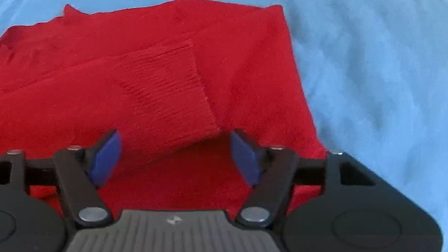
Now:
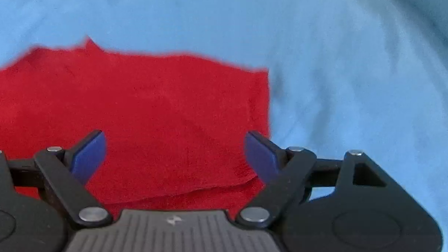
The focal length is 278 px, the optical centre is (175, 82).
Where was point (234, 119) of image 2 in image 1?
[252, 66]
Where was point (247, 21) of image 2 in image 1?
out of view
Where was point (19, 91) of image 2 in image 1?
out of view
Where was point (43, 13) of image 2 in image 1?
out of view
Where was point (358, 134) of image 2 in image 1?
[397, 67]
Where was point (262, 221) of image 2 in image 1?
on the gripper
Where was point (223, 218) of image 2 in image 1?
on the gripper
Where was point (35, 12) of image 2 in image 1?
out of view
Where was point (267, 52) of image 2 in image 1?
out of view
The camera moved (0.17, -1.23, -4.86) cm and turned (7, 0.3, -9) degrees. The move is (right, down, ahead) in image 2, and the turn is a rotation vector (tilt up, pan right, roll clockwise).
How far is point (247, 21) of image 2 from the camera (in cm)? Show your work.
Match in image 1: out of view, so can't triangulate
Estimated depth ~ 38.0 cm
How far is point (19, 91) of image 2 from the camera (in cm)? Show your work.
Match in image 1: out of view, so can't triangulate
Estimated depth ~ 30.4 cm
